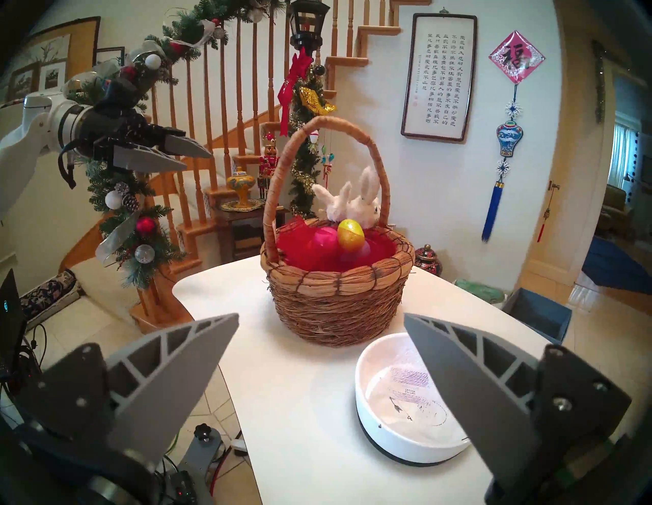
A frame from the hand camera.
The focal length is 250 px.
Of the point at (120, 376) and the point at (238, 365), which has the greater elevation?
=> It's the point at (120, 376).
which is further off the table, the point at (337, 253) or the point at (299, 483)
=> It's the point at (337, 253).
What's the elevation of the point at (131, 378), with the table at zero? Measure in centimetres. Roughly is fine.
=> It's 20 cm up.
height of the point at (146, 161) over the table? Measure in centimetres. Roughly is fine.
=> Its height is 24 cm.
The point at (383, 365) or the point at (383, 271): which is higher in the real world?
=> It's the point at (383, 271).
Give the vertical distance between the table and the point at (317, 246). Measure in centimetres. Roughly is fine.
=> It's 13 cm up.
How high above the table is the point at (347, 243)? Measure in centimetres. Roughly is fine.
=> It's 14 cm up.
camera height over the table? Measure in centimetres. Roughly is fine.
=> It's 26 cm up.
